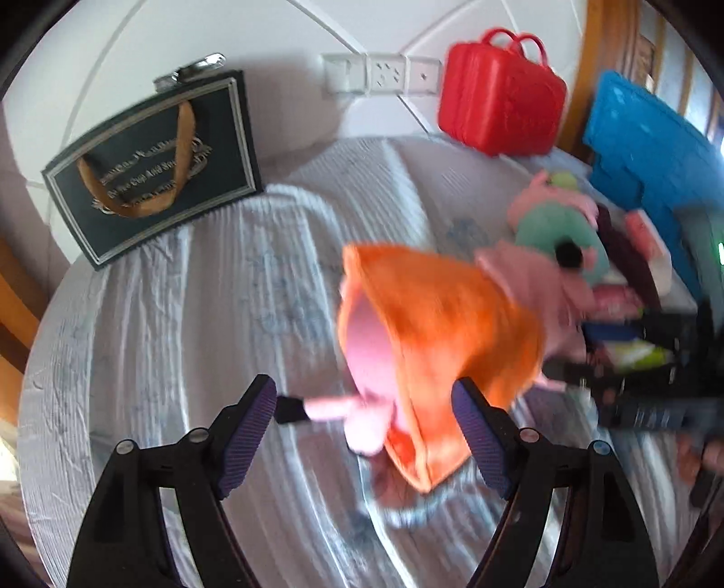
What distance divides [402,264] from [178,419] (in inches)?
7.52

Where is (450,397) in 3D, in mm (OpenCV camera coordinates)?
(40, 40, 114)

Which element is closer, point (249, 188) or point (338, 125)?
point (249, 188)

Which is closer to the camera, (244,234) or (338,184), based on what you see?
(244,234)

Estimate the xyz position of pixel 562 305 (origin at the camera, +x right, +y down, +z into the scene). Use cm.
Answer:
(13.4, 0.0, 15.0)

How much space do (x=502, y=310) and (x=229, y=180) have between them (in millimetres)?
334

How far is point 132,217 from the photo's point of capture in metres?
0.242

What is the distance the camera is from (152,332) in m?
0.206

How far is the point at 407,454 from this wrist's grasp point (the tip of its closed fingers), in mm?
52

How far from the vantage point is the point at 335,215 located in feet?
1.004

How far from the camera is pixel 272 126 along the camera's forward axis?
1.211 ft

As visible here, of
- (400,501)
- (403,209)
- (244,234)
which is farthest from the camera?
(403,209)

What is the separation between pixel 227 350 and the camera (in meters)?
0.201

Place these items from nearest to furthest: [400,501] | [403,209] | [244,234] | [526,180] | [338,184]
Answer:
[400,501] → [244,234] → [403,209] → [338,184] → [526,180]

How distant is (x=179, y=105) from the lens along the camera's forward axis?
0.618 feet

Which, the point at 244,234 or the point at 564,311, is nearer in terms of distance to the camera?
the point at 564,311

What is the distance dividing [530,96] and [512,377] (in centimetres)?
54.1

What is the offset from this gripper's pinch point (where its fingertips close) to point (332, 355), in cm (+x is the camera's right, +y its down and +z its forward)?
(-2.1, 0.2, 7.2)

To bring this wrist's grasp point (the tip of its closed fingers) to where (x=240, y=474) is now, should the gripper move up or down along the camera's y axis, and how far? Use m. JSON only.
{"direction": "down", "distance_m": 0.019}

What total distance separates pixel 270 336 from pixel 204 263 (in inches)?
5.02

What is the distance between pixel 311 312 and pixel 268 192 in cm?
21.3

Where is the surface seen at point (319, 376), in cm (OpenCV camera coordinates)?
(-2.9, 5.0, 19.3)

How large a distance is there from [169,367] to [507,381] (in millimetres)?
242

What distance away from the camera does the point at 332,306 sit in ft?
0.754

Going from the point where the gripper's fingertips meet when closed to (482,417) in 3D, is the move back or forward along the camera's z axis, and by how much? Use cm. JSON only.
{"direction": "back", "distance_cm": 4.8}

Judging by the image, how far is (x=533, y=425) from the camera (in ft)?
0.546

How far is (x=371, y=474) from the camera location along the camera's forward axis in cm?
15.1
